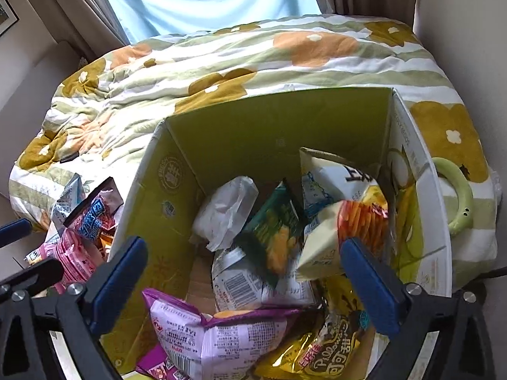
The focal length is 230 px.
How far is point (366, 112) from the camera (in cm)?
20.0
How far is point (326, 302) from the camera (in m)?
0.158
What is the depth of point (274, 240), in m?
0.192
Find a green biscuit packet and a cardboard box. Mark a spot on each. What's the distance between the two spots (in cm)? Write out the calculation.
Green biscuit packet: pixel (268, 237), depth ≈ 19.5 cm
Cardboard box: pixel (200, 149), depth ≈ 27.6 cm
Difference across the image ≈ 11.0 cm
Depth difference = 27.6 − 19.5 = 8.1 cm
Distance = √(difference across the image² + depth difference²) = √(11.0² + 8.1²) = 13.7 cm
